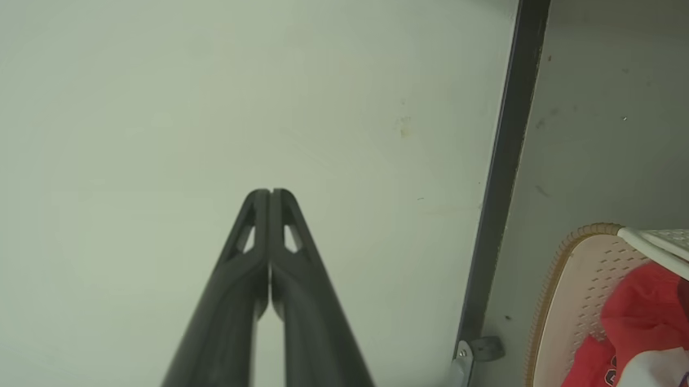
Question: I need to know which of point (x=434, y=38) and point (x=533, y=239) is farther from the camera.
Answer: point (x=533, y=239)

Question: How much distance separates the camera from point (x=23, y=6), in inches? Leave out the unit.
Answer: 16.6

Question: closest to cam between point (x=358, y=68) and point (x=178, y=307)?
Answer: point (x=358, y=68)

